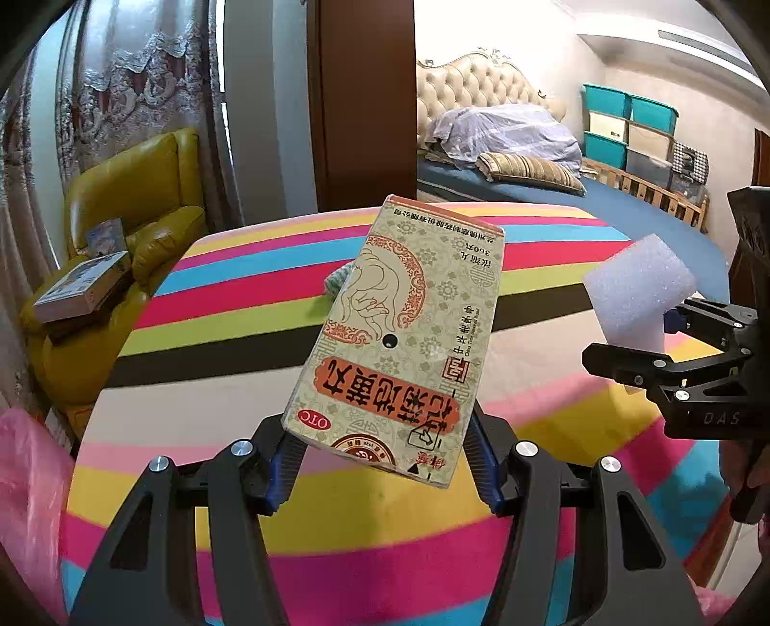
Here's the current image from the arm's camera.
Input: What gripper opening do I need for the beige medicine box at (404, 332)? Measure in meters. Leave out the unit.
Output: 0.053
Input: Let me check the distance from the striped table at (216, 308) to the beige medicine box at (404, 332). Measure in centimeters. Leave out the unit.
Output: 25.0
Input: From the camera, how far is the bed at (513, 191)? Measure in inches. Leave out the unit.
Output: 45.2
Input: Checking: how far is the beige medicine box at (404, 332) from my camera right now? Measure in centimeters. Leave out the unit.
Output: 9.5
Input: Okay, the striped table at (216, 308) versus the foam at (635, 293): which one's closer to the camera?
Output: foam
